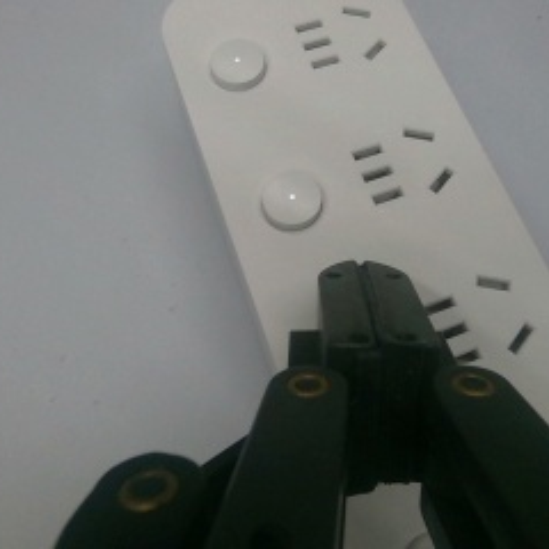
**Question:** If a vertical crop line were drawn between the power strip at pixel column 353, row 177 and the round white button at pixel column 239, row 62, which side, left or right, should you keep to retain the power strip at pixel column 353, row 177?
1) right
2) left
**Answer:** 1

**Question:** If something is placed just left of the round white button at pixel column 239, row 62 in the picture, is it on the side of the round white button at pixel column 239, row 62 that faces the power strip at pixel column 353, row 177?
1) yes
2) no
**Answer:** 2

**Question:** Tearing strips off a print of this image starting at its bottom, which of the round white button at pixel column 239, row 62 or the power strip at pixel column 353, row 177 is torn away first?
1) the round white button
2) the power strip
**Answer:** 2

